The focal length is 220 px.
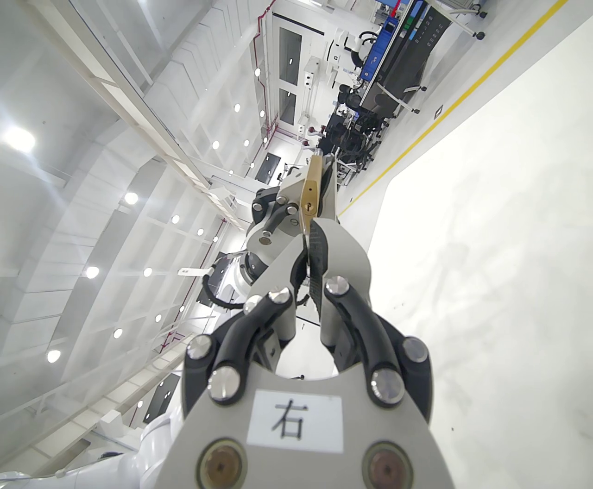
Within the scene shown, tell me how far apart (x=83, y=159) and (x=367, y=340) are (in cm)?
387.0

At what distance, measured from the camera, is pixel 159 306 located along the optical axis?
196.98 inches

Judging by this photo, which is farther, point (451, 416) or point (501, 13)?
point (501, 13)

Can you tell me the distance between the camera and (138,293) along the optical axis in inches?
165.00

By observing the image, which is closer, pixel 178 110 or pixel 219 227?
pixel 178 110

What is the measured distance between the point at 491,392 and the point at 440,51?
148.03 inches

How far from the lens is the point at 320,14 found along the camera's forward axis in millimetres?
4031

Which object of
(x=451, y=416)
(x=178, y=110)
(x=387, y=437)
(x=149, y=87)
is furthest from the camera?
(x=178, y=110)

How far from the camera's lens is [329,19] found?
4.00 metres

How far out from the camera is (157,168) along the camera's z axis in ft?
11.70

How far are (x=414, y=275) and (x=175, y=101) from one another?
13.036ft

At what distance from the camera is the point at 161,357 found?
16.984 feet

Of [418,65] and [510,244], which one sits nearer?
[510,244]

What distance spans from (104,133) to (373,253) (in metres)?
3.74

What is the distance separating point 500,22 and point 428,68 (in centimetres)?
143.1

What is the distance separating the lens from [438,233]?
0.35m

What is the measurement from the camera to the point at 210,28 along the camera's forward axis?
3.08 m

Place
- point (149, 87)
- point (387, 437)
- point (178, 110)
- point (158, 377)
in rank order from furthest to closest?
1. point (158, 377)
2. point (178, 110)
3. point (149, 87)
4. point (387, 437)

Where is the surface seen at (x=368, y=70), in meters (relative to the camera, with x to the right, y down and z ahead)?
(0.719, -1.795, 2.398)

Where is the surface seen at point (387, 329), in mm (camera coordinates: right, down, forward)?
(30, 34, 77)

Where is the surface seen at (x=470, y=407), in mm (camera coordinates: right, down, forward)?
(159, 167, 197)

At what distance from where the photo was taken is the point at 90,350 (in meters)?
3.38

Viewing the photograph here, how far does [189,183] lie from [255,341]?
5082 millimetres
